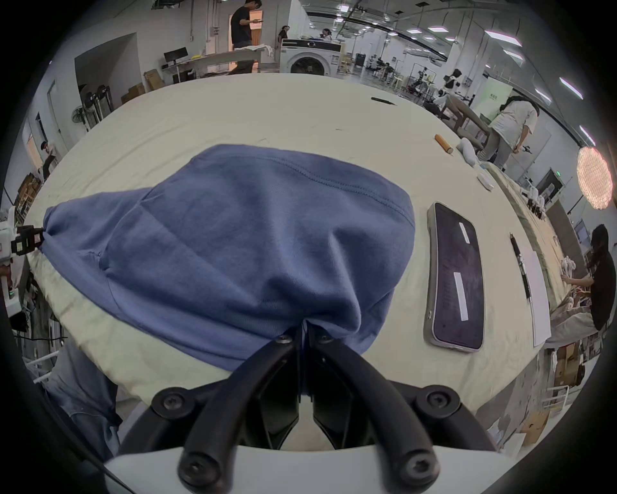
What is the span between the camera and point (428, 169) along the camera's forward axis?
255mm

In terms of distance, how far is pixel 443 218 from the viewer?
181 mm

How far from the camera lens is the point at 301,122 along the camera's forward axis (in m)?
0.273

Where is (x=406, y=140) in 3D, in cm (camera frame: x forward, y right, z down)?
(30.4, 20.3, -22.3)

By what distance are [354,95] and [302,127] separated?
40.1 centimetres

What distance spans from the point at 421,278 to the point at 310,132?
0.256 metres

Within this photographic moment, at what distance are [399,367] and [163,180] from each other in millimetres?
320

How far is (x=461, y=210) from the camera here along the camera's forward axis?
0.217 meters

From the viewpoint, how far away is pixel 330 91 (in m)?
0.443

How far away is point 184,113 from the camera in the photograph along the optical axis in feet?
0.954

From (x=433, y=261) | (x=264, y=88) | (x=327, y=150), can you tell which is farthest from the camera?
(x=264, y=88)

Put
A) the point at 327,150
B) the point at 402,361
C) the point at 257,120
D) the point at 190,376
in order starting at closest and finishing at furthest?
1. the point at 190,376
2. the point at 402,361
3. the point at 327,150
4. the point at 257,120

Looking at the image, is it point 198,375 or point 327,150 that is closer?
point 198,375

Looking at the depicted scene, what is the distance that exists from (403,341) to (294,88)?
0.638 metres

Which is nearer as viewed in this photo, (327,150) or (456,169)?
(327,150)

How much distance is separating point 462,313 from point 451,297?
0.073 ft

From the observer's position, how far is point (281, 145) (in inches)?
8.82

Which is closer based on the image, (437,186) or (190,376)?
(190,376)

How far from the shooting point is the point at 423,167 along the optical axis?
25.5cm

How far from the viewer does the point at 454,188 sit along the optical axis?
0.245 meters

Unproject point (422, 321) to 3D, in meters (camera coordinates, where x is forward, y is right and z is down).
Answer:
(0.130, 0.098, 0.064)

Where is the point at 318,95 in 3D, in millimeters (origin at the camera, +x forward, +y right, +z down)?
(392, 27, -421)

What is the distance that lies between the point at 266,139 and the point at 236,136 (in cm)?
5.0
